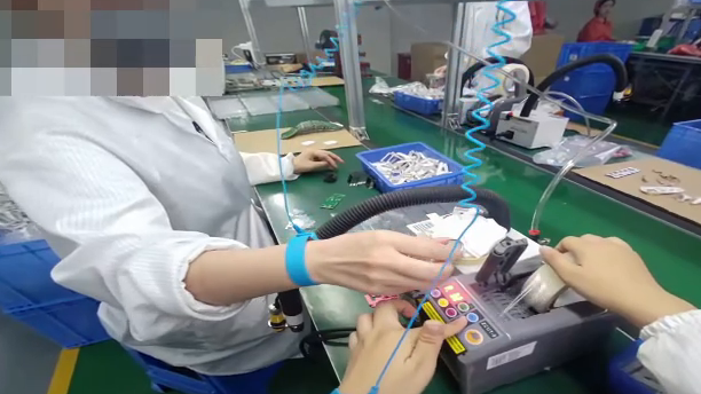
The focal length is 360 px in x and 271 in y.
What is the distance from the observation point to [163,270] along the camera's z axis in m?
0.36

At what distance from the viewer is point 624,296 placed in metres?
0.25

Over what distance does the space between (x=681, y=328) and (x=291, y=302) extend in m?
0.46

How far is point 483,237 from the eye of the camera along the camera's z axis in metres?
0.42

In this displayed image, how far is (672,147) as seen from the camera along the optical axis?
5.555 ft

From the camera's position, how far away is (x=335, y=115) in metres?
1.64

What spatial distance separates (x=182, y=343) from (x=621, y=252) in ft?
2.87

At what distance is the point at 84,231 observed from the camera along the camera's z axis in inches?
16.06

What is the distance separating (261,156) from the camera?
957 mm

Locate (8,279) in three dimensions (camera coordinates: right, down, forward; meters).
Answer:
(-1.009, 0.341, 1.194)

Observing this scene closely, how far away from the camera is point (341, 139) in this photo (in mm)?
1237

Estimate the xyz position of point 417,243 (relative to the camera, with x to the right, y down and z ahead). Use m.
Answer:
(0.055, 0.051, 0.286)

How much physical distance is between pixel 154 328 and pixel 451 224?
0.38m

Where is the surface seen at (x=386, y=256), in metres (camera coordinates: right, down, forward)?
(0.028, 0.062, 0.271)

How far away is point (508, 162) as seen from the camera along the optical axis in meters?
1.18

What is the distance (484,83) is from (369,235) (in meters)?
1.59
